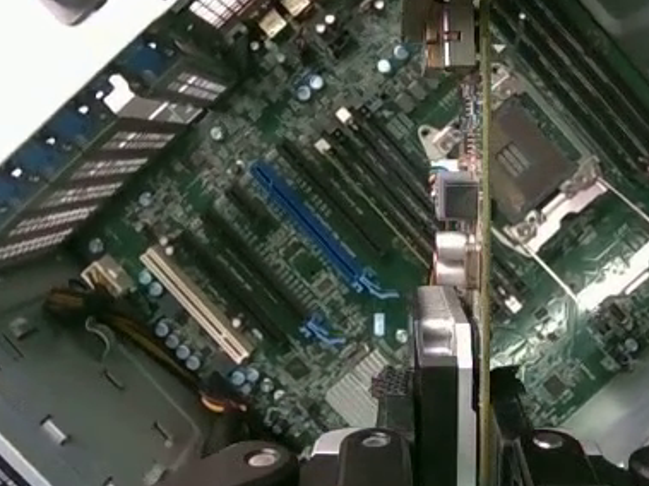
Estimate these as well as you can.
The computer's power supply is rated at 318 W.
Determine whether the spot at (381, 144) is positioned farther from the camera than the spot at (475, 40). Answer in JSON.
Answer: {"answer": true}
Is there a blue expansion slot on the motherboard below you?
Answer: Yes, there is a long blue slot on the motherboard.
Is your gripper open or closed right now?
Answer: Closed on a circuit board
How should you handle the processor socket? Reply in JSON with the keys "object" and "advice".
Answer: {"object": "processor socket", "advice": "Move its metal lever gently and don't touch the contacts inside."}
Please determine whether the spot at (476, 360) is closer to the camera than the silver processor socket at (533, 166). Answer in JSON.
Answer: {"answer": true}
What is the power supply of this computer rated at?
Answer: The power supply is rated at 318 W.
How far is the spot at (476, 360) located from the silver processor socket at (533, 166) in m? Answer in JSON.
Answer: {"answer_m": 0.278}
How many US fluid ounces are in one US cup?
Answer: 8 fluid ounces
